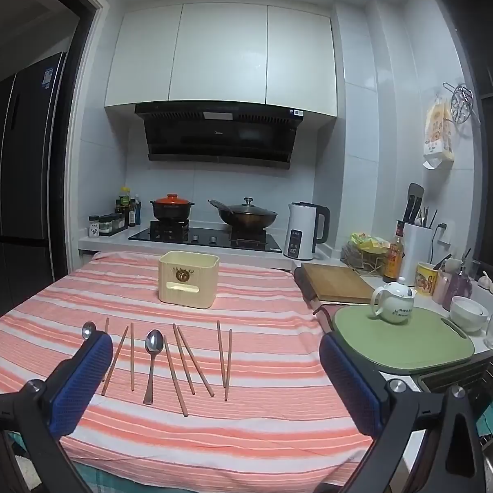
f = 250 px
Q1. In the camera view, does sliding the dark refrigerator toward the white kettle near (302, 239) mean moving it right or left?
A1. right

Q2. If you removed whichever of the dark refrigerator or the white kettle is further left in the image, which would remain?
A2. the white kettle

